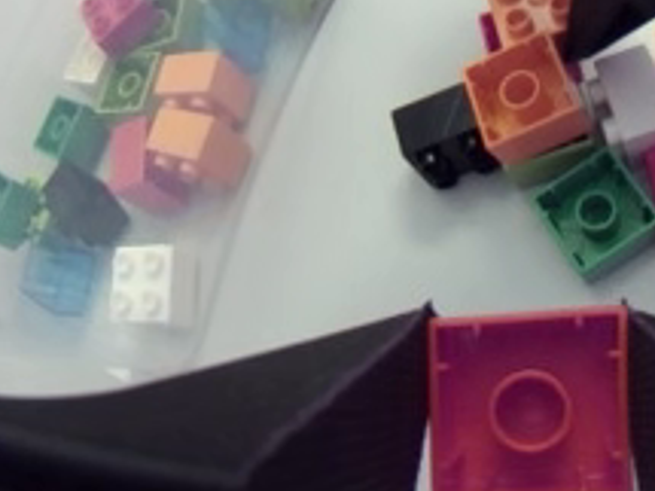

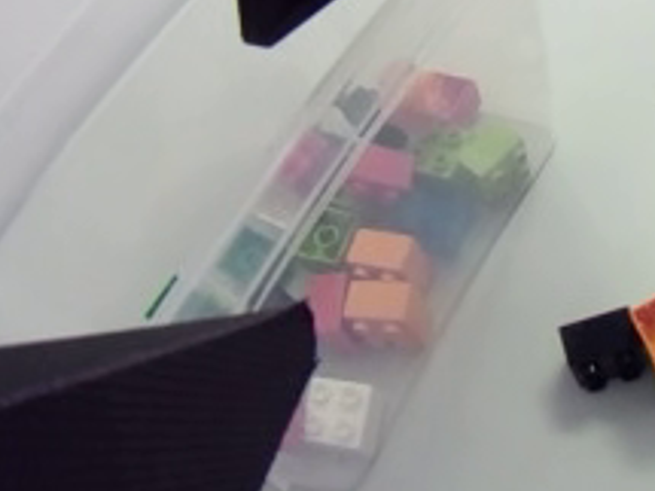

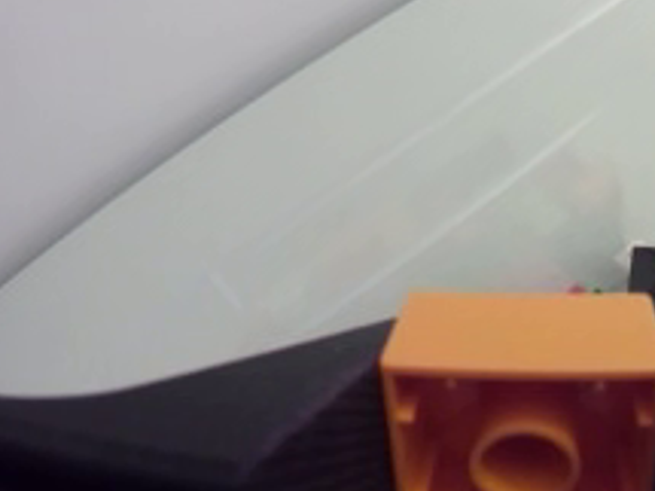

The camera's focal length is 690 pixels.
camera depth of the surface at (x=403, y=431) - 8.3 cm
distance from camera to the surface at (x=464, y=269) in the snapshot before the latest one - 32.8 cm
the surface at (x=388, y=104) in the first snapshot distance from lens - 27.8 cm
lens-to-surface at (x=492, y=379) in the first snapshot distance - 10.5 cm
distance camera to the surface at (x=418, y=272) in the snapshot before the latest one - 29.0 cm
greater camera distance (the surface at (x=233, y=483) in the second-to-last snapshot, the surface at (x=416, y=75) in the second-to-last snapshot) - The surface at (x=416, y=75) in the second-to-last snapshot
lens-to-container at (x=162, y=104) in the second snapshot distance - 34.9 cm
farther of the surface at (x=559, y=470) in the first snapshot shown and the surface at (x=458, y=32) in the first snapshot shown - The surface at (x=458, y=32) in the first snapshot shown
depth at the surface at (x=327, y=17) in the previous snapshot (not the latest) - 39.9 cm
